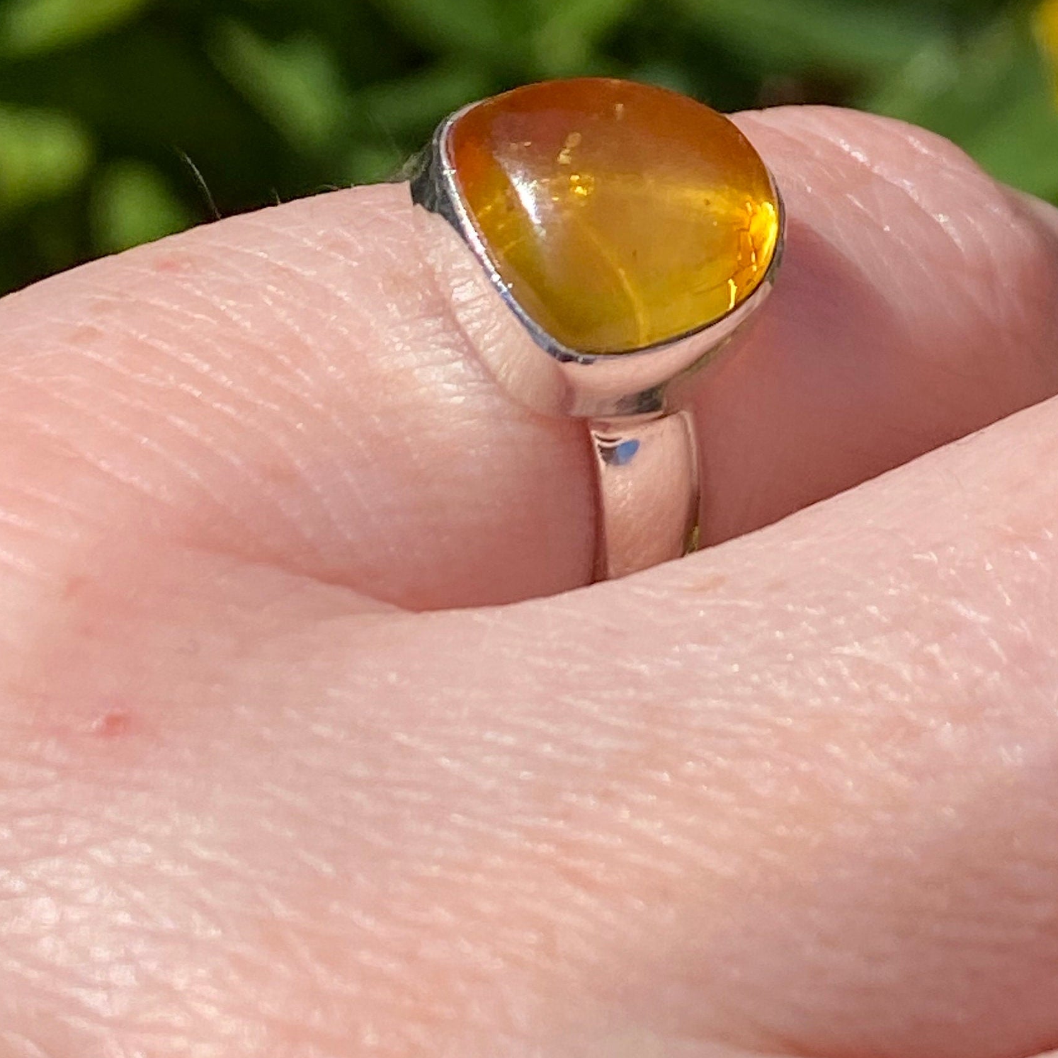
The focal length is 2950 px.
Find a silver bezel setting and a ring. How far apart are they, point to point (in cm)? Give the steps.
Silver bezel setting: pixel (584, 368), depth ≈ 12.6 cm
Ring: pixel (609, 276), depth ≈ 12.5 cm
Difference in the image plane ≈ 0.4 cm
Depth difference = 12.6 − 12.5 = 0.1 cm
Total distance = √(difference in the image plane² + depth difference²) = √(0.4² + 0.1²) = 0.4 cm
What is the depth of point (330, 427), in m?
0.128
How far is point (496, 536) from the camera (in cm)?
13.0
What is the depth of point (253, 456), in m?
0.126
